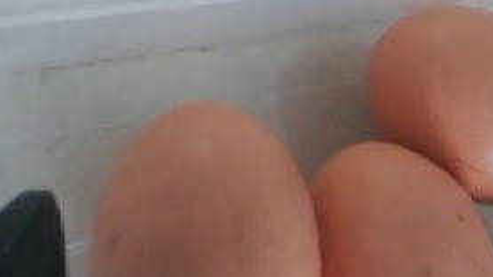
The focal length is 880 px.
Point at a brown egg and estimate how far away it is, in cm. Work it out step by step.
Position in the image: (204, 243)
Opposite edges: (91, 270), (318, 270)
Size in the image = 318 - 91 = 227 px
True size ≈ 3.9 cm
Depth = focal length * true size / size in the image = 880 * 3.9 / 227 = 15.1 cm
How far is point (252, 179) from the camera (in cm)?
15.3
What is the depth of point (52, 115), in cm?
18.6
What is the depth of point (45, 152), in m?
0.183
